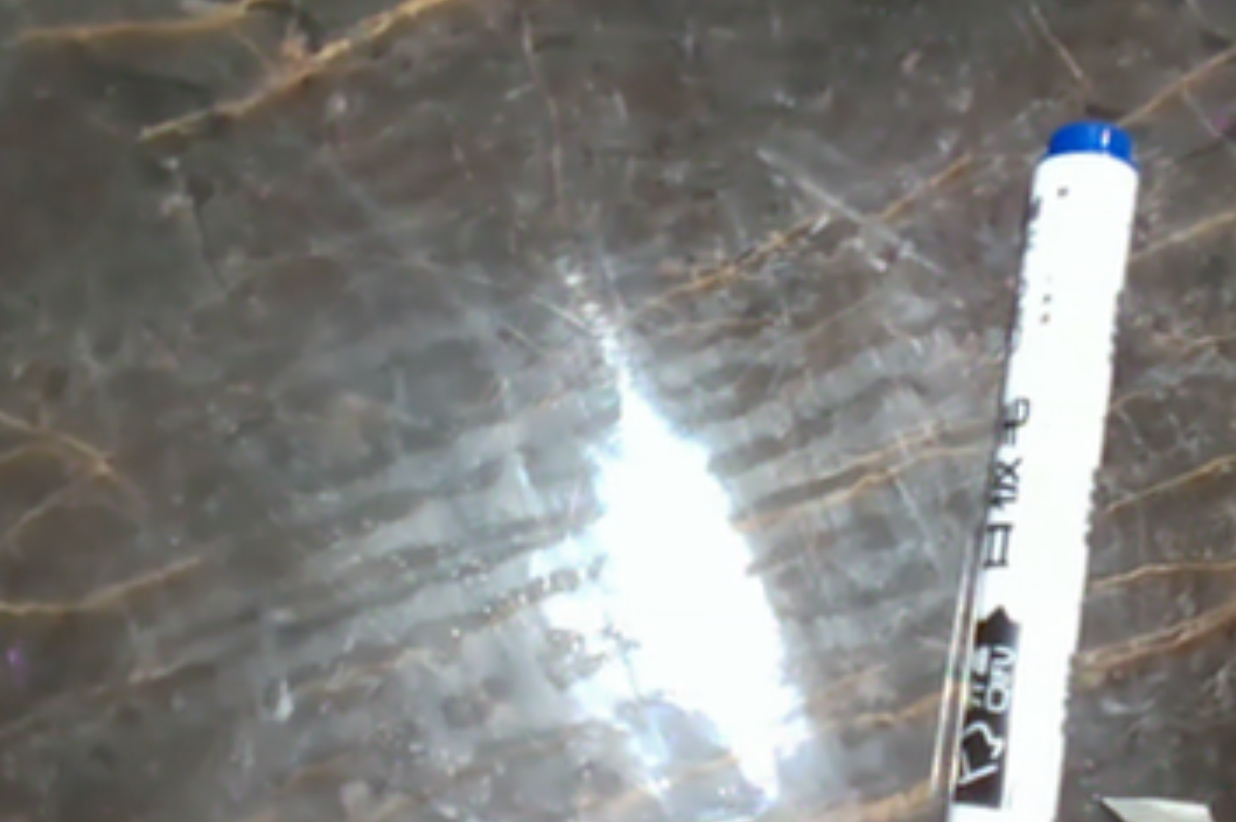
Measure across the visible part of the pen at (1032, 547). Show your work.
True size ≈ 1.5 cm
Edges: (978, 541), (1085, 554)
Apparent size = √((1085 - 978)² + (554 - 541)²) = 108 px
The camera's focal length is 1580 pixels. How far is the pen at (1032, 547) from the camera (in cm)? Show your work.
Depth = focal length × true size / apparent size = 1580 × 1.5 / 108 = 21.9 cm
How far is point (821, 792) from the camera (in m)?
0.23
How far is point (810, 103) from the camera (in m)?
0.25
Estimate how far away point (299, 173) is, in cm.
25.3
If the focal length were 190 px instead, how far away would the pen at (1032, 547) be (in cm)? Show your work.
Depth = focal length × true size / apparent size = 190 × 1.5 / 108 = 2.6 cm
